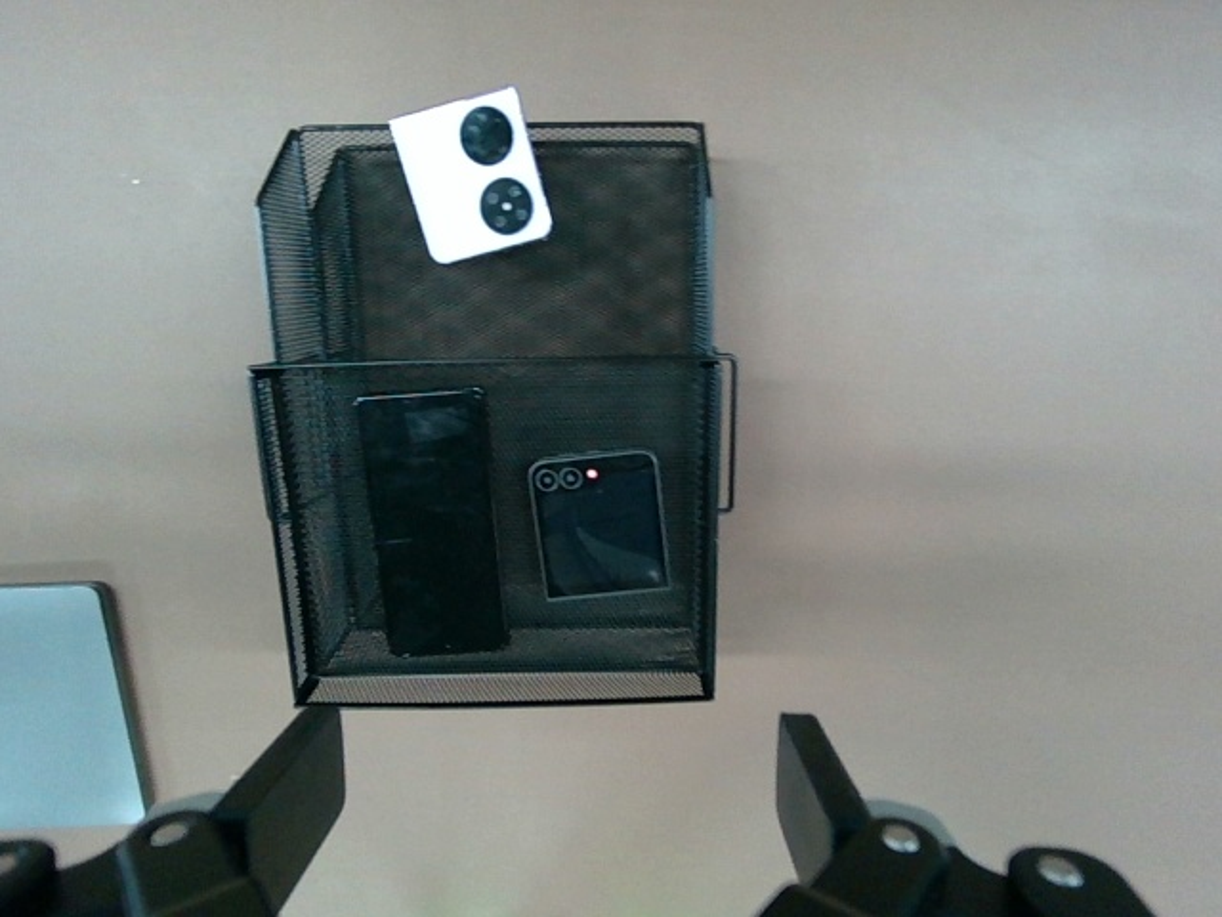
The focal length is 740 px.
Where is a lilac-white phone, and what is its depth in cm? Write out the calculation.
Pixel: (472, 172)
Edges: (452, 104), (492, 251)
Size in the image = √((492 − 452)² + (251 − 104)²) = 152 px
Real size ≈ 8.3 cm
Depth = focal length × real size ÷ size in the image = 740 × 8.3 ÷ 152 = 40.4 cm
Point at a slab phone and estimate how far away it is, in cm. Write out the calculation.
Pixel: (430, 520)
Edges: (419, 396), (447, 654)
Size in the image = √((447 − 419)² + (654 − 396)²) = 260 px
Real size ≈ 15.3 cm
Depth = focal length × real size ÷ size in the image = 740 × 15.3 ÷ 260 = 43.5 cm
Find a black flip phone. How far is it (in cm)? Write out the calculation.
Pixel: (598, 526)
Edges: (592, 459), (606, 590)
Size in the image = √((606 − 592)² + (590 − 459)²) = 132 px
Real size ≈ 7.6 cm
Depth = focal length × real size ÷ size in the image = 740 × 7.6 ÷ 132 = 42.6 cm
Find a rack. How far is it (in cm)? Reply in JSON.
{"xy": [716, 440], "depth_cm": 41.3}
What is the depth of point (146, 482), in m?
0.554
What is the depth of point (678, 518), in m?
0.558
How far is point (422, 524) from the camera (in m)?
0.414
